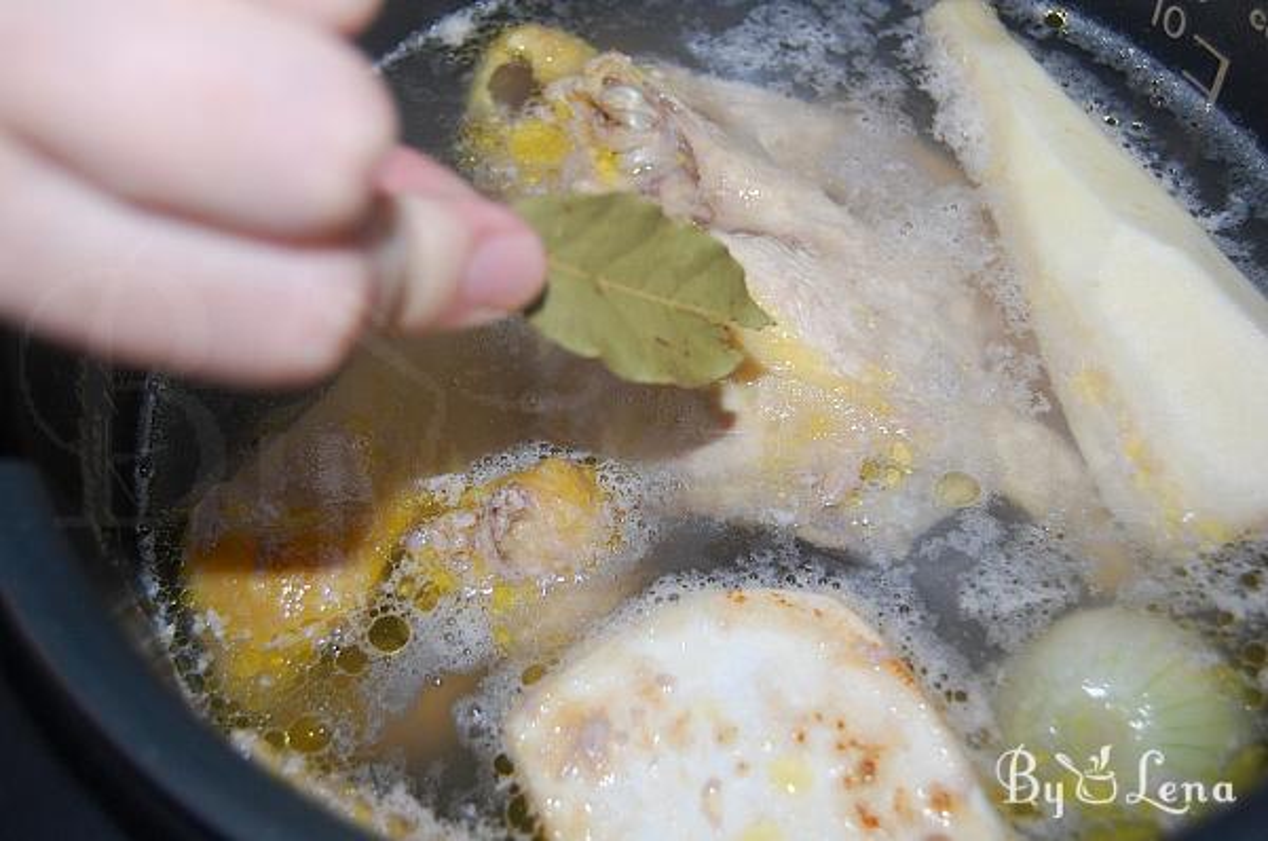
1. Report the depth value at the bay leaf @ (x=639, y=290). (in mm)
379 mm
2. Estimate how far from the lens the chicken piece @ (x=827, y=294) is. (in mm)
459 mm
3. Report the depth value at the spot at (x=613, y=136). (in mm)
477 mm
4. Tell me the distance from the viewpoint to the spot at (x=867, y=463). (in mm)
455 mm
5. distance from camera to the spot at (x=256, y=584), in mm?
430 mm
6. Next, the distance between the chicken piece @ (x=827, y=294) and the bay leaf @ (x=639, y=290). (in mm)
91 mm
